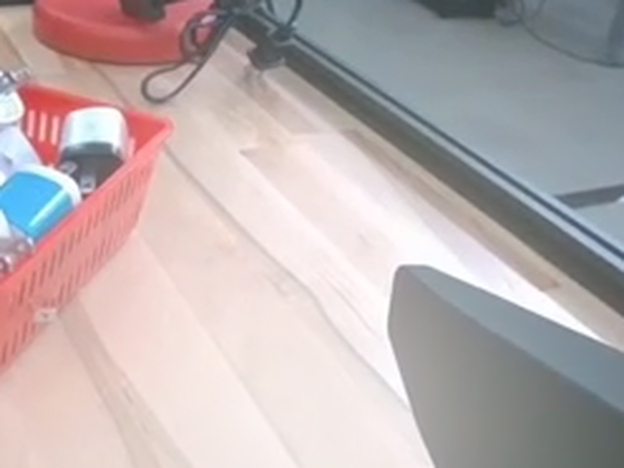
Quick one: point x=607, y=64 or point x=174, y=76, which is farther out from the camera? point x=607, y=64
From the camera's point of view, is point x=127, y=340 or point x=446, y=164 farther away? point x=446, y=164
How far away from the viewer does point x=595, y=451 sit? 78 mm
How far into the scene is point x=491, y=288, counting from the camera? 414 mm
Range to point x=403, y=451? 316 mm
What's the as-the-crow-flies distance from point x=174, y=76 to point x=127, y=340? 280 mm
